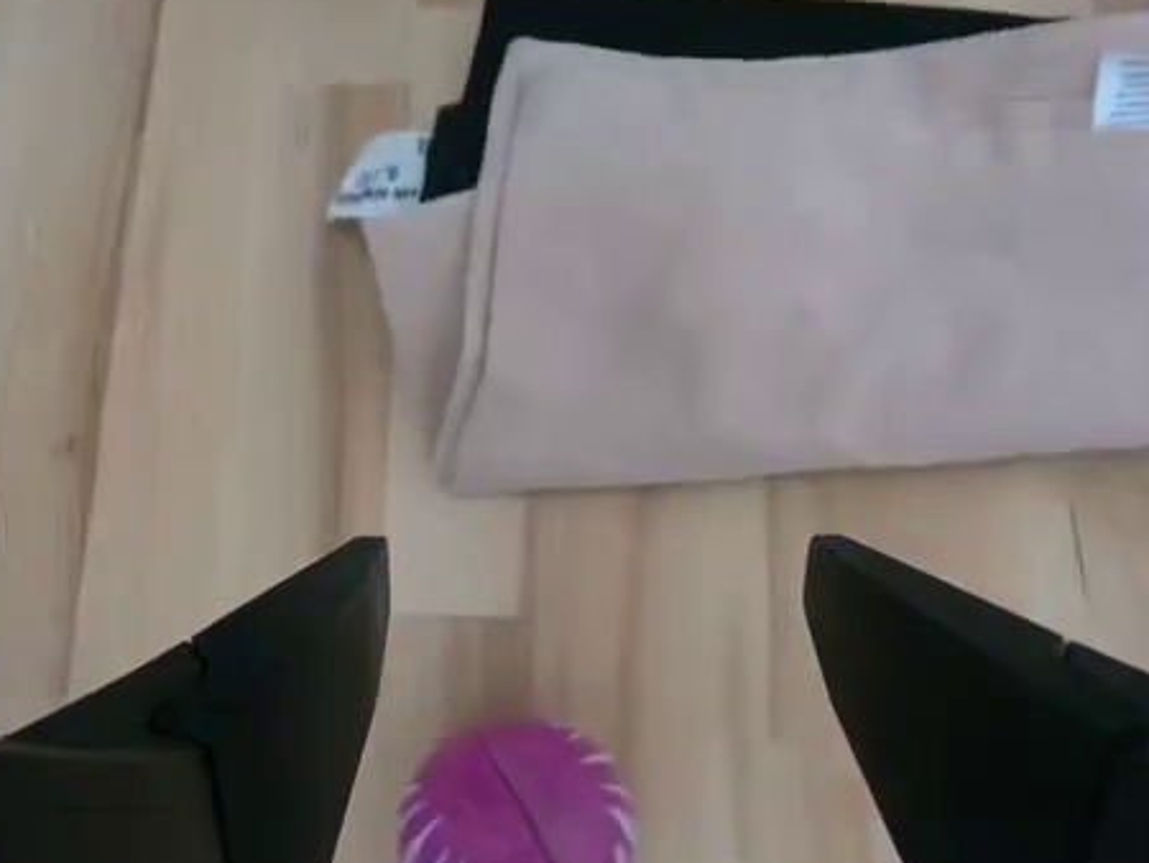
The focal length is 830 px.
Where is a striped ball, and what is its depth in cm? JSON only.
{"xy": [519, 815], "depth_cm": 19.0}
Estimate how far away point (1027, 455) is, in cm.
23.7
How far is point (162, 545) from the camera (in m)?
0.255
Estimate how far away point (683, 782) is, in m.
0.228
